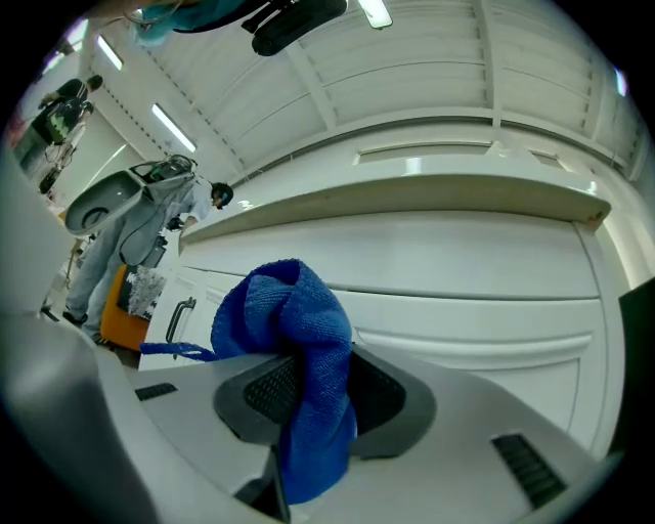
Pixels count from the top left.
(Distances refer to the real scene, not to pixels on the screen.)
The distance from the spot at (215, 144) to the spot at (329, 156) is 2.179 m.
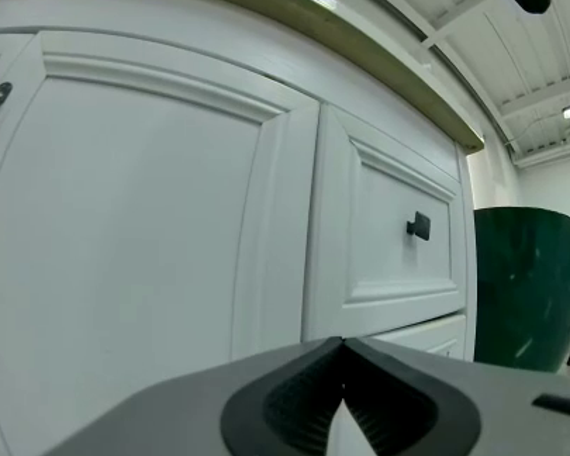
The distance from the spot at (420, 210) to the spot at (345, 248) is 0.144 m.
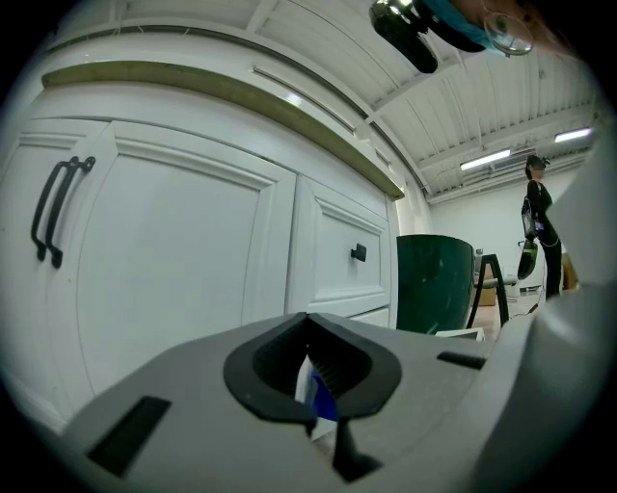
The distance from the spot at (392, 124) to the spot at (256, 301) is 3.134 m.
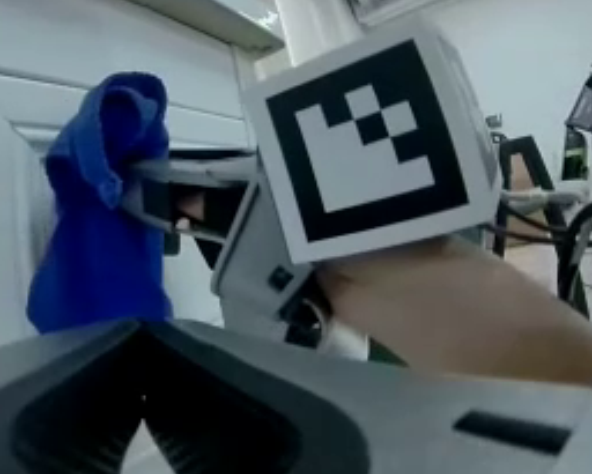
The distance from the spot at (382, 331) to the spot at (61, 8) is 0.271 m.
